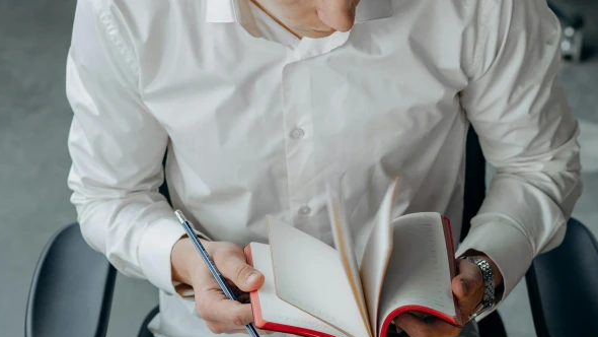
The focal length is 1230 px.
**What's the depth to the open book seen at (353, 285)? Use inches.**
45.1 in

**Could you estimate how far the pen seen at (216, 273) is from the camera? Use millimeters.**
1271 mm

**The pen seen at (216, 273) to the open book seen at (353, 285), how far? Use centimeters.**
18.5 cm

